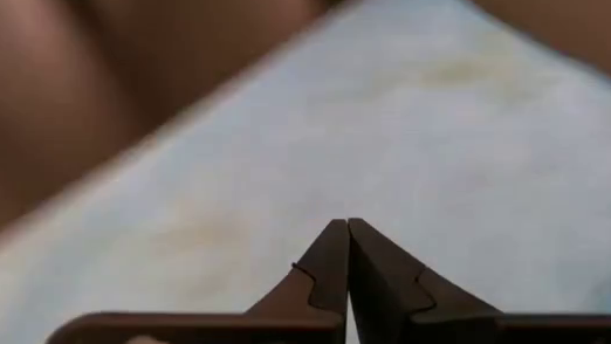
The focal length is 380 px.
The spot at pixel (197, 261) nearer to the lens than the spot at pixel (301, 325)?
no
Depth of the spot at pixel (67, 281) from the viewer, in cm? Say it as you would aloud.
eighteen centimetres
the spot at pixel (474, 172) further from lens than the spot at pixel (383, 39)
no
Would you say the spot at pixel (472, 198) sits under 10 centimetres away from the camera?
no
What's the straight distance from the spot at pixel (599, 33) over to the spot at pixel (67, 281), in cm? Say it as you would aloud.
thirty-one centimetres
